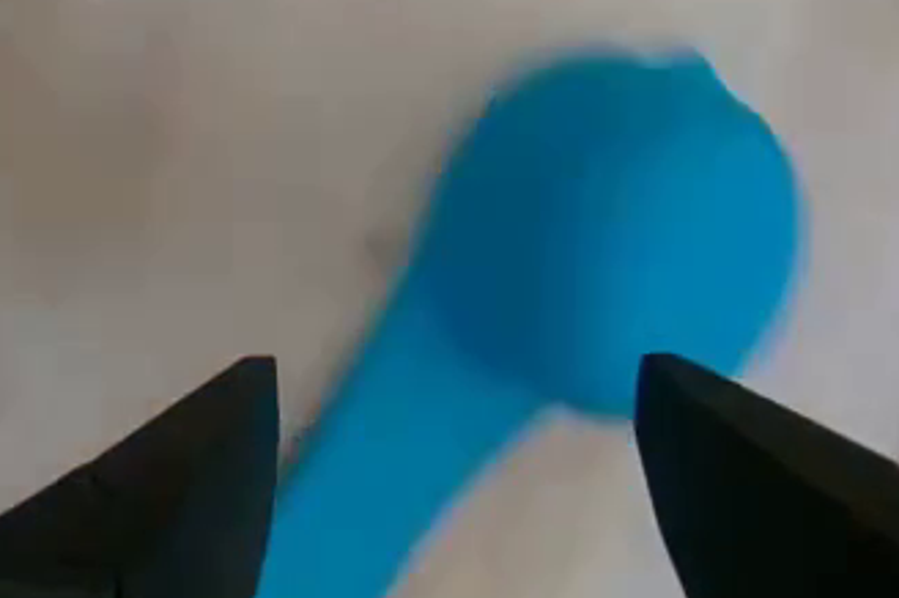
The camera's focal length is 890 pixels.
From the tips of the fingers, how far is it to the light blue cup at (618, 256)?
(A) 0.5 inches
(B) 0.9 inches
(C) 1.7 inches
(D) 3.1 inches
(C)
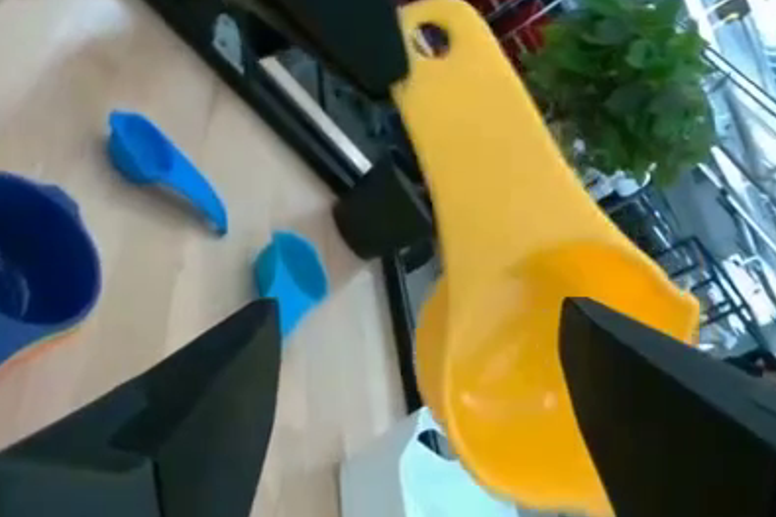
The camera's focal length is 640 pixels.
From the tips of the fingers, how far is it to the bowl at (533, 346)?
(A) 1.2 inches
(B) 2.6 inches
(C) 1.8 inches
(B)
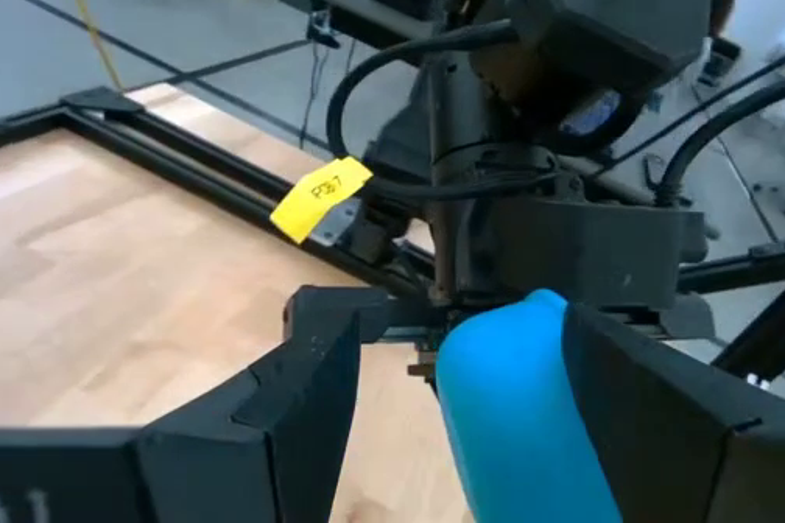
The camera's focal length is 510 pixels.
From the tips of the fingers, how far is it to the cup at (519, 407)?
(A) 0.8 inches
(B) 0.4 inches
(A)
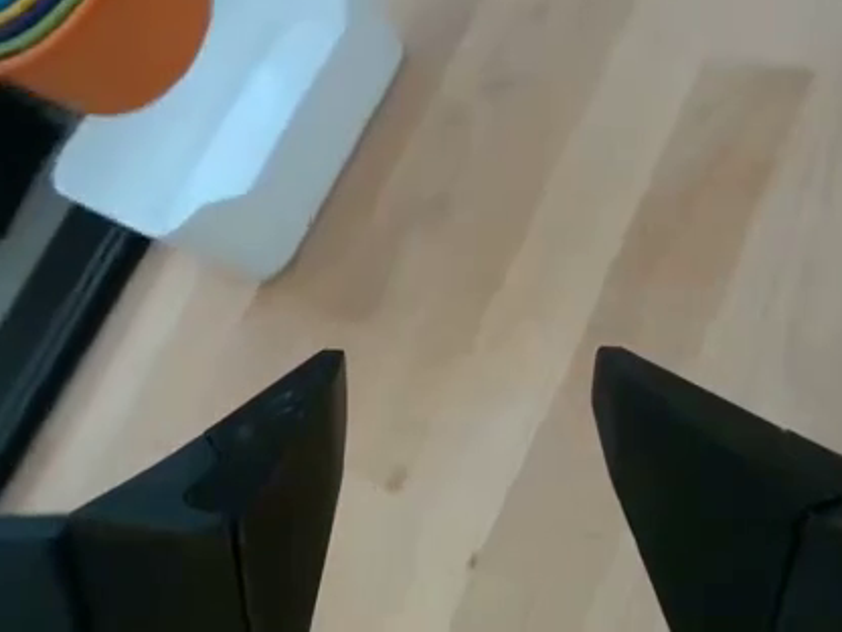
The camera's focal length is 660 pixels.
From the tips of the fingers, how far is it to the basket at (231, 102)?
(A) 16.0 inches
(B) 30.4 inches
(A)
